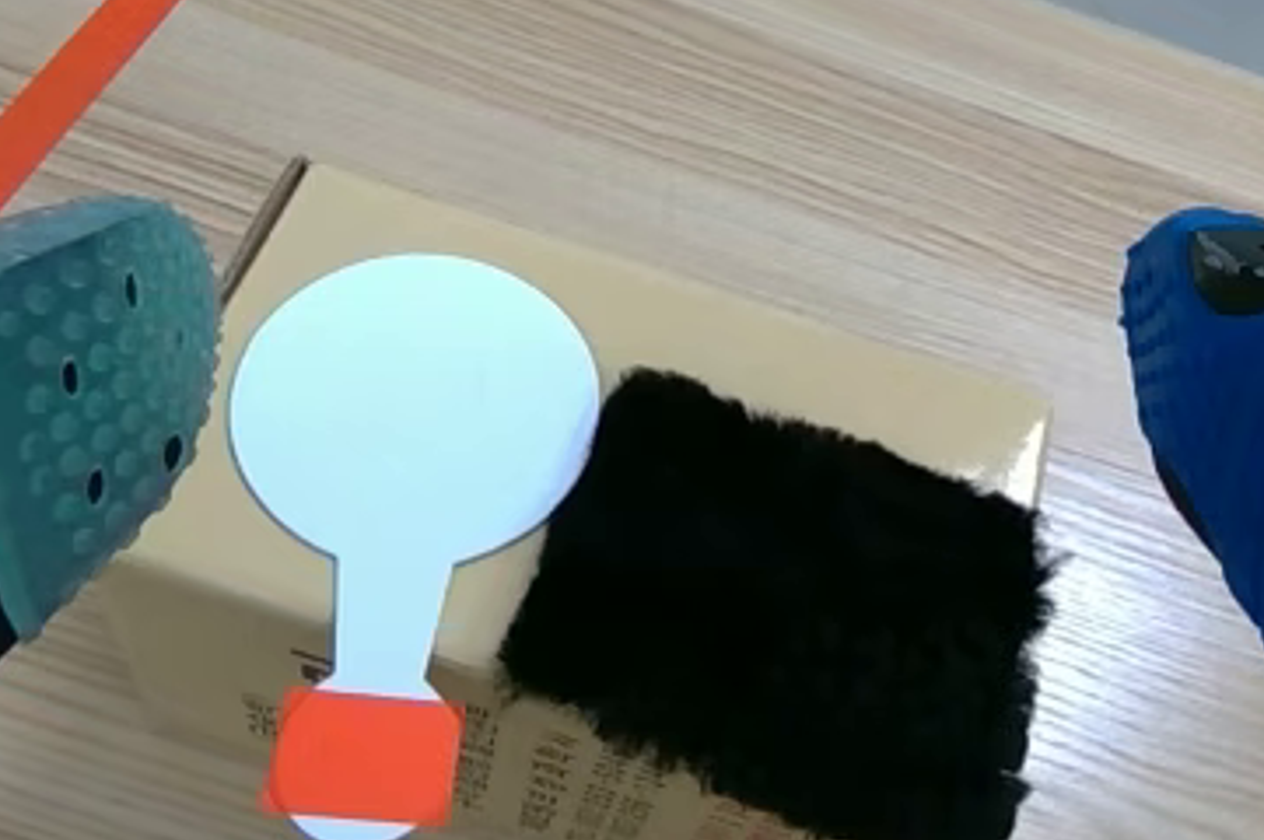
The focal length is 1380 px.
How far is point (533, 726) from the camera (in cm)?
25.6
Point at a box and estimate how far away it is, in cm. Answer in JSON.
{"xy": [218, 600], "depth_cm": 24.6}
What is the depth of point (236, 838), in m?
0.314
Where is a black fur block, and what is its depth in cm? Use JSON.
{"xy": [786, 614], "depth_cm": 25.1}
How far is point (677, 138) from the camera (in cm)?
47.0
